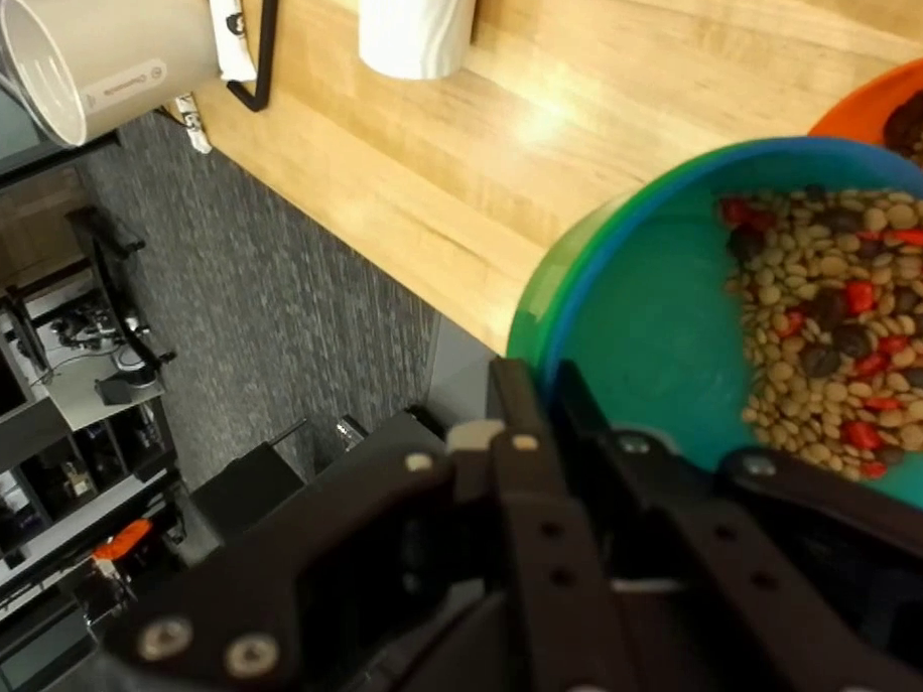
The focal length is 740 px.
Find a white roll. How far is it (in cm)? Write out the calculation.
Position in the image: (415, 0)
Endpoints: (360, 23), (472, 23)
Size in the image = 472 - 360 = 112 px
Real size ~ 5.1 cm
Distance from the camera = focal length * real size / size in the image = 740 * 5.1 / 112 = 33.7 cm
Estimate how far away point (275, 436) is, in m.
3.441
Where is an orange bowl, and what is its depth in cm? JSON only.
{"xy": [853, 121], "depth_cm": 22.5}
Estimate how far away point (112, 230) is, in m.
3.790
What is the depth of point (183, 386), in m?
4.199
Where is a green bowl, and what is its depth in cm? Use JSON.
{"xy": [626, 310], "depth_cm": 19.7}
